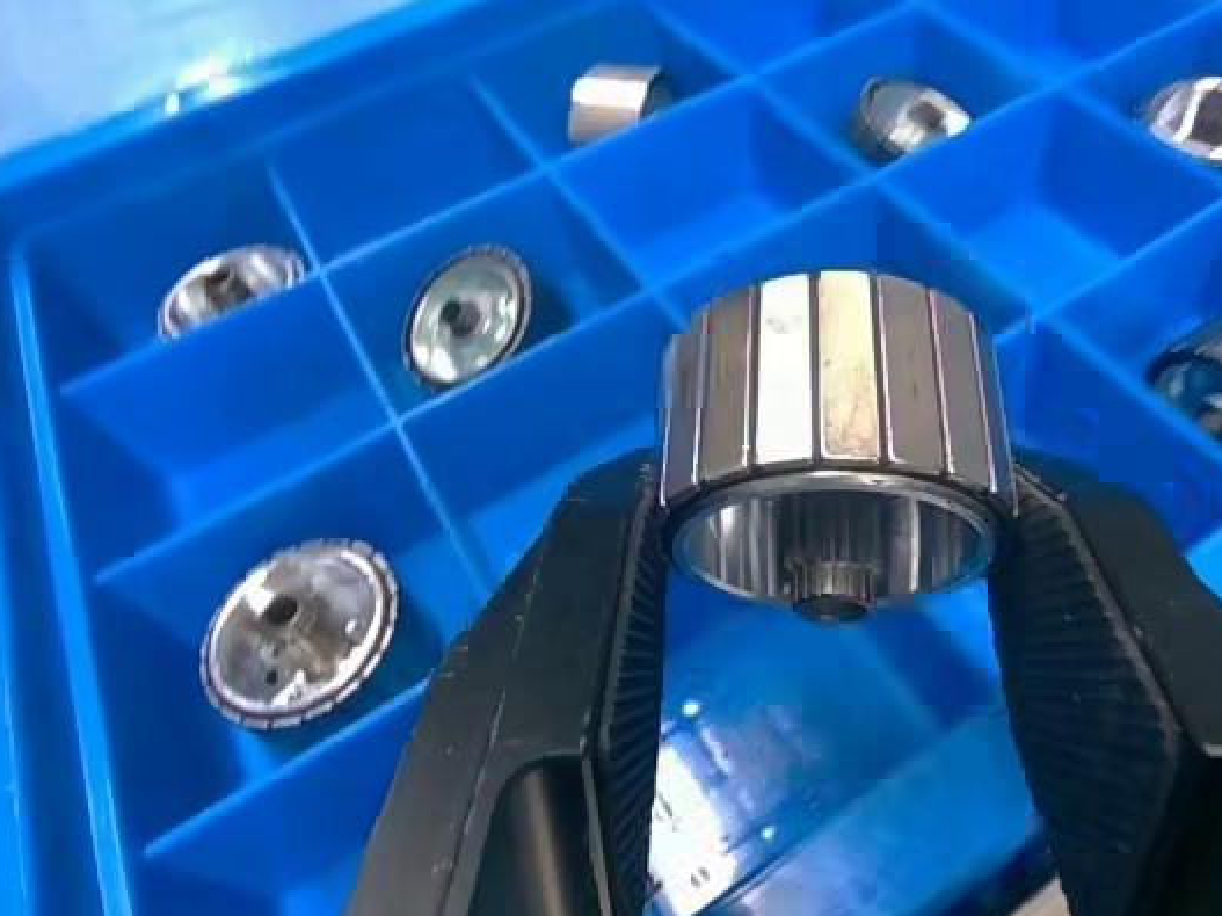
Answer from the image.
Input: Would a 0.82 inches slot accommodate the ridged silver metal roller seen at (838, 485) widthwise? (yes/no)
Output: No
